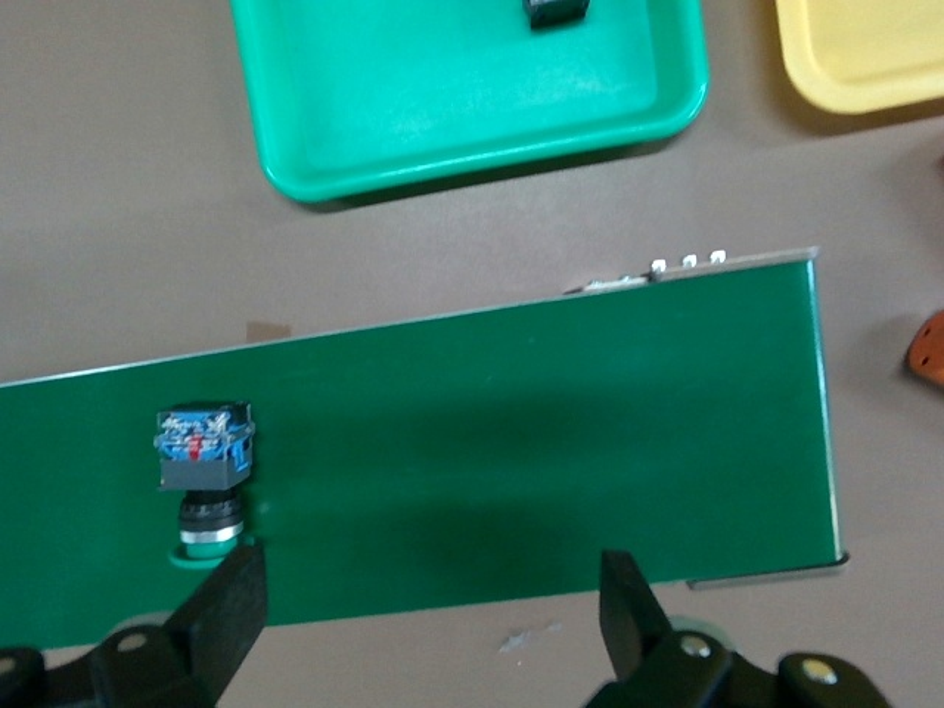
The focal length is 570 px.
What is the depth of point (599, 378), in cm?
27.6
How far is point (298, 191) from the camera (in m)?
0.325
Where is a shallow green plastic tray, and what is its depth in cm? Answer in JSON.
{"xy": [375, 95], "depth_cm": 34.0}
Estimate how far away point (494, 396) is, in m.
0.281
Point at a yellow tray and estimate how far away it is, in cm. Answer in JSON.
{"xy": [857, 55], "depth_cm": 31.4}
